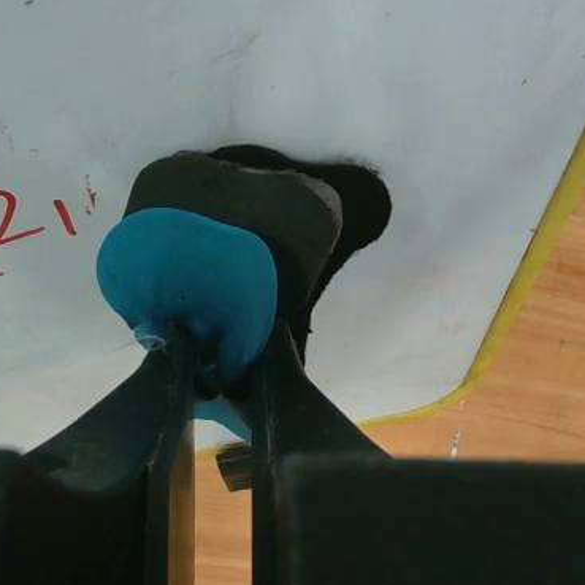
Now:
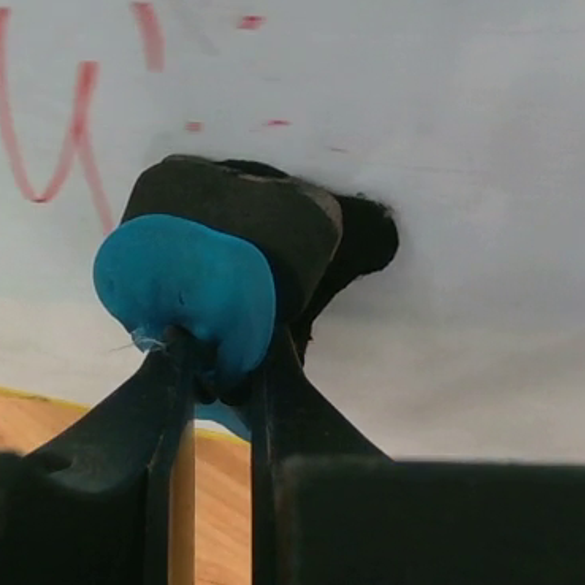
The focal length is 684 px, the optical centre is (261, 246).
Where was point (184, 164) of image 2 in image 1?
moved
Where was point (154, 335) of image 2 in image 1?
on the gripper
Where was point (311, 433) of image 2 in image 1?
on the gripper
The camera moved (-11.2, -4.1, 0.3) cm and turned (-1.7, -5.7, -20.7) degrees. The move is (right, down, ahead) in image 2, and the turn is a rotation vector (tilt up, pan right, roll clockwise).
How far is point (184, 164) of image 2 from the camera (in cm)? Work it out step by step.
In image 1: it moved, so can't triangulate
Estimated depth ≈ 11.2 cm
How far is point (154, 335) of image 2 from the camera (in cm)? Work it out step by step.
In image 1: it moves with the camera, so can't triangulate
Estimated depth ≈ 11.8 cm
